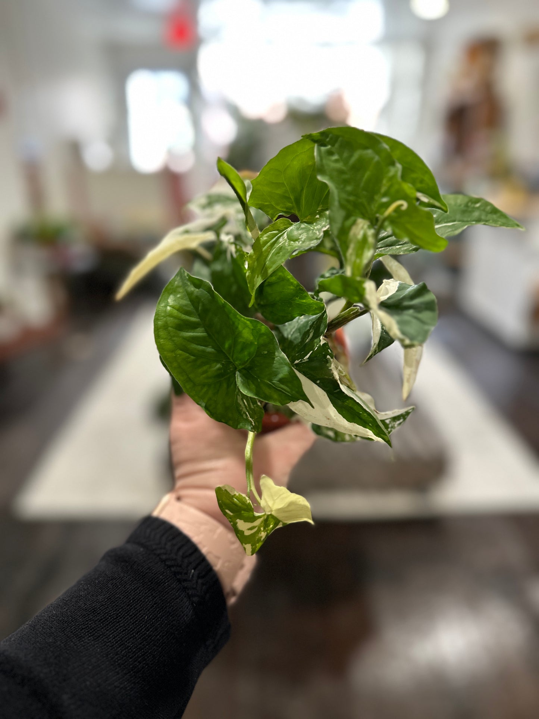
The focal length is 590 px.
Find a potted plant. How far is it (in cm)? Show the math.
Pixel: (290, 325)
Opposite edges: (218, 500), (382, 135)
Span in the image = √((382 − 218)² + (500 − 135)²) = 400 px
True span ≈ 20.7 cm
Depth = focal length × true span / span in the image = 590 × 20.7 / 400 = 30.5 cm
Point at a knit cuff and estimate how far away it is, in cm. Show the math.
Pixel: (189, 577)
Opposite edges: (150, 517), (226, 640)
Span in the image = √((226 − 150)² + (640 − 517)²) = 145 px
True span ≈ 9.2 cm
Depth = focal length × true span / span in the image = 590 × 9.2 / 145 = 37.4 cm
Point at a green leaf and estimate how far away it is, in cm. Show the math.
Pixel: (221, 354)
Opposite edges: (163, 291), (274, 403)
Span in the image = √((274 − 163)² + (403 − 291)²) = 158 px
True span ≈ 8.1 cm
Depth = focal length × true span / span in the image = 590 × 8.1 / 158 = 30.2 cm
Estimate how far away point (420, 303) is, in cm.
26.3
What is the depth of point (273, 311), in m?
0.32
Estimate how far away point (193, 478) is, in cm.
40.8
